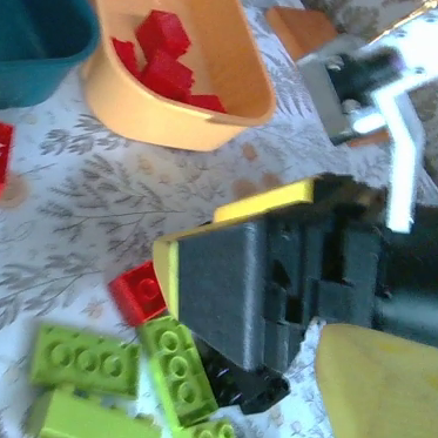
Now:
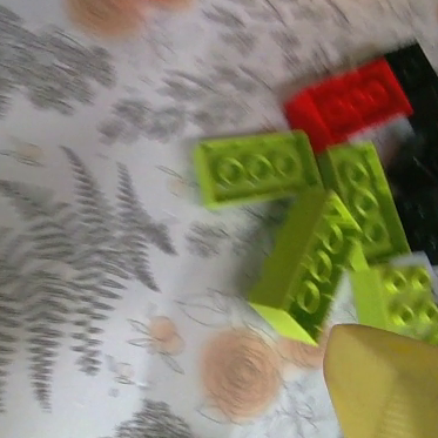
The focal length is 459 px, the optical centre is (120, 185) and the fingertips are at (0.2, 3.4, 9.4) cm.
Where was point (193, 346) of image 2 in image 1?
out of view
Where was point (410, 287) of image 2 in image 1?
out of view
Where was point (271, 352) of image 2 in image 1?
out of view
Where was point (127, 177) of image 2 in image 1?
out of view
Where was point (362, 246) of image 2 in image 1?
[176, 411]
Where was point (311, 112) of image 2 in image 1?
[126, 293]
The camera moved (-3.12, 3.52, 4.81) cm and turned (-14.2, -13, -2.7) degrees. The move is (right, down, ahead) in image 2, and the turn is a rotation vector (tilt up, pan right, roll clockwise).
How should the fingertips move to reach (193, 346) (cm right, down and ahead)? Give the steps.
In image 1: out of view, so can't triangulate
Depth ≈ 20.6 cm
Right of the camera = (x - centre x) * depth / focal length = (193 - 120) * 20.6 / 459 = 3.3 cm
Down from the camera = (y - centre y) * depth / focal length = (346 - 185) * 20.6 / 459 = 7.2 cm
Offset = (right, down, depth) - fingertips = (3.3, 7.2, 20.6) - (0.2, 3.4, 9.4) = (3.1, 3.8, 11.2) cm
If I closed now, would that point be between the fingertips? no
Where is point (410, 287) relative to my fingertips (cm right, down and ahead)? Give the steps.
In image 1: out of view, so can't triangulate
Depth ≈ 22.4 cm
Right of the camera = (x - centre x) * depth / focal length = (410 - 120) * 22.4 / 459 = 14.2 cm
Down from the camera = (y - centre y) * depth / focal length = (287 - 185) * 22.4 / 459 = 5.0 cm
Offset = (right, down, depth) - fingertips = (14.2, 5.0, 22.4) - (0.2, 3.4, 9.4) = (14.0, 1.6, 13.0) cm
If I closed now, would that point be between the fingertips? no
